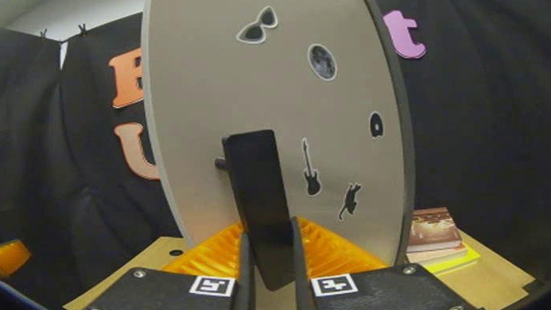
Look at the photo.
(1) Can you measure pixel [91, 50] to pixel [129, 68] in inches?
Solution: roughly 9.1 in
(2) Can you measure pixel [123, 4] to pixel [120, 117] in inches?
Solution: roughly 30.8 in
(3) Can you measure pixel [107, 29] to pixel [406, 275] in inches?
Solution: roughly 50.1 in
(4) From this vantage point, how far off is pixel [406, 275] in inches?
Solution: Around 3.0 in.
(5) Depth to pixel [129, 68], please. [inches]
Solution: Around 34.6 in.
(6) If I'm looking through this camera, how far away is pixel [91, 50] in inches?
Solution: About 31.4 in from the camera.
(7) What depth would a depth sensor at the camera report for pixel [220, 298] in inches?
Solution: About 2.8 in from the camera.
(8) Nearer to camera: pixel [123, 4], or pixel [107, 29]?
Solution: Pixel [107, 29] is closer.
